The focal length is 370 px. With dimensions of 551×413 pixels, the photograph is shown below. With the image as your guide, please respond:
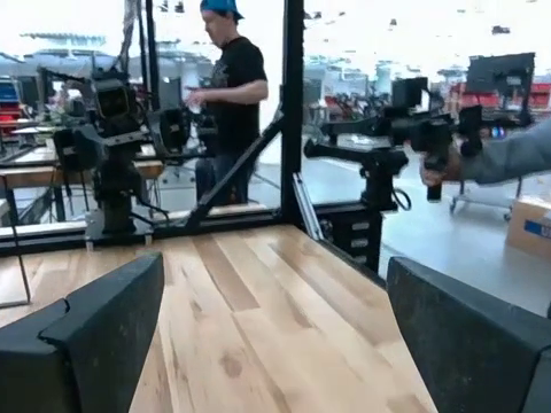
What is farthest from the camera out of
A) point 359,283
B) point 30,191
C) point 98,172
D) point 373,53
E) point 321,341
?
point 373,53

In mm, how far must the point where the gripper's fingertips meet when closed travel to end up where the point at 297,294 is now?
432

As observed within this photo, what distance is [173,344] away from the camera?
1.344 feet

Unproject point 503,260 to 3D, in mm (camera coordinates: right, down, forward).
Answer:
(1692, 406, 2878)

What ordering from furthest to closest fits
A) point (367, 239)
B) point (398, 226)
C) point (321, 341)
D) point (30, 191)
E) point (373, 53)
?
point (373, 53), point (398, 226), point (30, 191), point (367, 239), point (321, 341)

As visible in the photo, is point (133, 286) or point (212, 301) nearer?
point (133, 286)

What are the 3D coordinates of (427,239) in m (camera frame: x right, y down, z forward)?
(1.296, 0.280, 3.278)

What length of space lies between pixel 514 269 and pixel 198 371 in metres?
2.954

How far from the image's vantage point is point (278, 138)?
79.7cm

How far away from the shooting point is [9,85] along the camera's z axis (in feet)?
13.466

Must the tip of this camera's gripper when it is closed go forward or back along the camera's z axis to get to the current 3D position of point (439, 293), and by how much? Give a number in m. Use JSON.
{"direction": "back", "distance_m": 0.025}

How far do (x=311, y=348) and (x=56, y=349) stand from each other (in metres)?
0.388

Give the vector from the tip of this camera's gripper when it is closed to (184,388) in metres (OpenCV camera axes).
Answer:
(-0.089, 0.154, 0.237)

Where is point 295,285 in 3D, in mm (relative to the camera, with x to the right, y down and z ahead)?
(29, 117, 555)

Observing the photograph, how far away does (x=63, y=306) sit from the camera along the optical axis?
6.8 cm

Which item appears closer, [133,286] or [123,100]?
[133,286]

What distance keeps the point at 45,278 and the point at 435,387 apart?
619 mm

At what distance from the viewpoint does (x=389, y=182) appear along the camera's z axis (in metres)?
0.911

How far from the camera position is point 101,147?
48.2 centimetres

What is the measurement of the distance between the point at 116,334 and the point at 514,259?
11.028 feet

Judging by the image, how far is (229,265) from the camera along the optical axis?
0.618m

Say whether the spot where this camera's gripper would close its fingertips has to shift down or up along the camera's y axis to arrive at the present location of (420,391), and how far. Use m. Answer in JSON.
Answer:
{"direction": "down", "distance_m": 0.154}

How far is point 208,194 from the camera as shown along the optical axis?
770mm

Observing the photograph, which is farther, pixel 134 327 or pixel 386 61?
pixel 386 61

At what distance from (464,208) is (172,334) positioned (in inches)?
171.47

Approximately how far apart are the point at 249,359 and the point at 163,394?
9.5cm

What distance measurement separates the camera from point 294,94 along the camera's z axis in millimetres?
759
